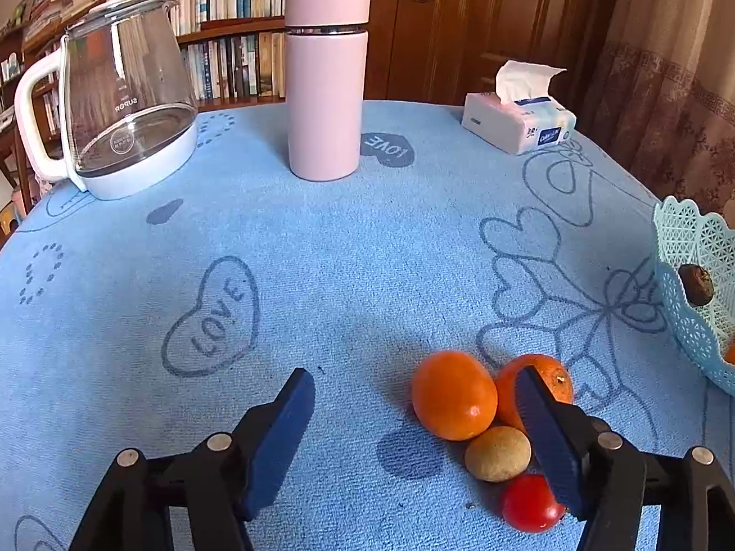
| straight-line distance the orange @ (x=453, y=391) to the tissue box @ (x=519, y=126) | 31.1 cm |
| the orange @ (x=453, y=391)/the pink tumbler farther from lens | The pink tumbler |
| nearest to cam (the tissue box @ (x=519, y=126)|the red fruit @ (x=531, y=507)) | The red fruit |
| the orange @ (x=453, y=391)_width | 3.5 cm |
